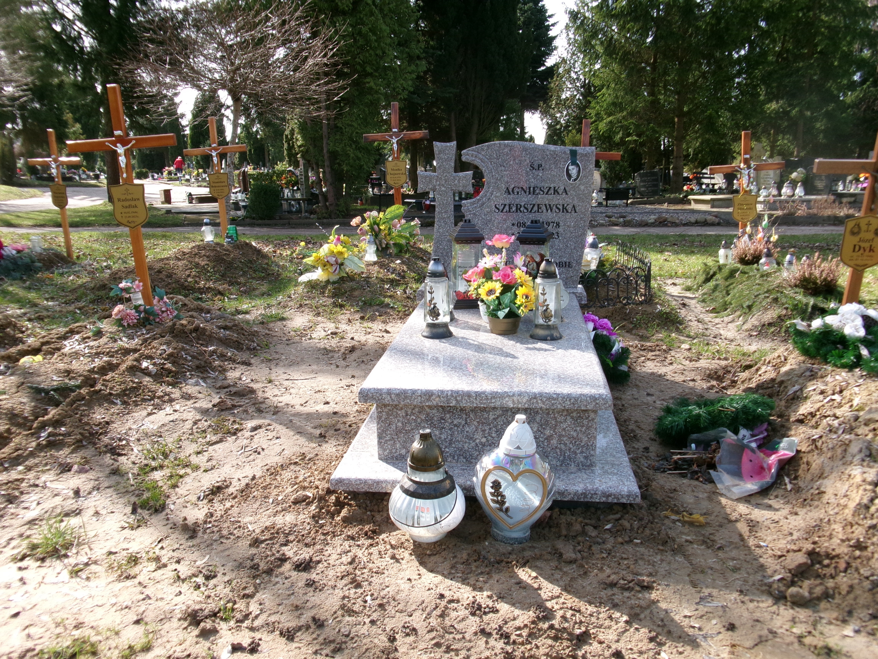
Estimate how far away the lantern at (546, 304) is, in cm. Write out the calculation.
Opposite edges: (546, 258), (546, 340)
Physical size ≈ 33.1 cm
Size in the image = 340 − 258 = 82 px
Focal length ≈ 710 px
Depth = focal length × physical size / size in the image = 710 × 33.1 / 82 = 286.6 cm
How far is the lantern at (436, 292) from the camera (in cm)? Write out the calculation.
Opposite edges: (437, 257), (436, 338)
Physical size ≈ 33.3 cm
Size in the image = √((437 − 436)² + (338 − 257)²) = 81 px
Depth = focal length × physical size / size in the image = 710 × 33.3 / 81 = 291.9 cm
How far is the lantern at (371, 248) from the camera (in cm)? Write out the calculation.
Opposite edges: (370, 234), (370, 262)
Physical size ≈ 25.2 cm
Size in the image = 262 − 234 = 28 px
Depth = focal length × physical size / size in the image = 710 × 25.2 / 28 = 639.0 cm
